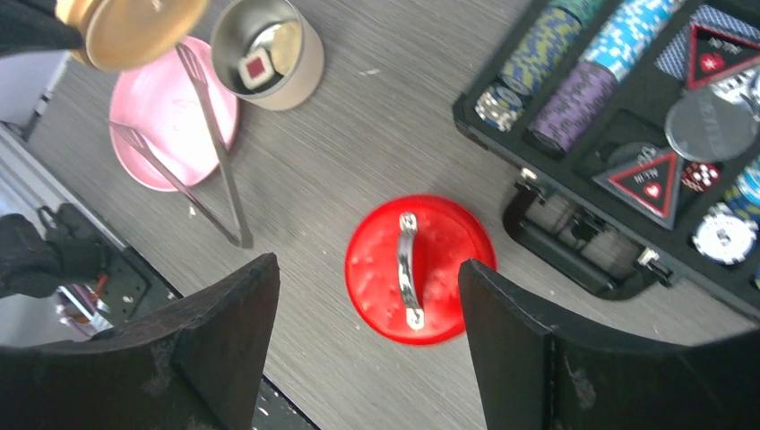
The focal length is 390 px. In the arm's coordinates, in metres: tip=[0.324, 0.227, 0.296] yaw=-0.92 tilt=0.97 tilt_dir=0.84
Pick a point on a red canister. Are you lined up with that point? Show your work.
Red canister: at (419, 269)
Going straight down, the gripper lands at: (415, 259)
Error right in the picture ≈ 0.002 m
Error up in the picture ≈ -0.008 m
Picture right, in the arm's axes = (cos(yaw), sin(yaw)) = (cos(-0.92), sin(-0.92)) = (0.606, -0.796)
Picture up, in the arm's axes = (-sin(yaw), cos(yaw)) = (0.796, 0.606)
Move = error right · picture right + error up · picture up = 0.002 · (0.606, -0.796) + (-0.008) · (0.796, 0.606) = (-0.005, -0.006) m
Goal = tip + move = (0.324, 0.227) + (-0.005, -0.006) = (0.319, 0.221) m
Length of the move = √((-0.005)² + (-0.006)²) = 0.008 m
Lined up (within 0.02 m)? 0.008 < 0.02, so yes
